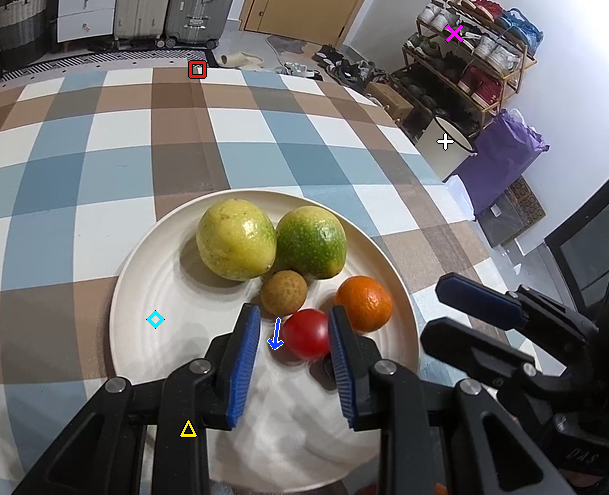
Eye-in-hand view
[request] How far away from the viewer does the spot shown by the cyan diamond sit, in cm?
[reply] 16.9
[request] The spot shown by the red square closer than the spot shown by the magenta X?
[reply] yes
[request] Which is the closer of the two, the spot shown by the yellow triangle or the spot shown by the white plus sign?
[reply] spot shown by the yellow triangle
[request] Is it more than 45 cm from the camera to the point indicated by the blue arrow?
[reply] no
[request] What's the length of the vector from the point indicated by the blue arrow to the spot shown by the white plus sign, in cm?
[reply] 139.2
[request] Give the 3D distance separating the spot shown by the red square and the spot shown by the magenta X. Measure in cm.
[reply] 158.3
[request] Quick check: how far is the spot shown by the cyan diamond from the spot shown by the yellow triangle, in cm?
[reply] 14.0
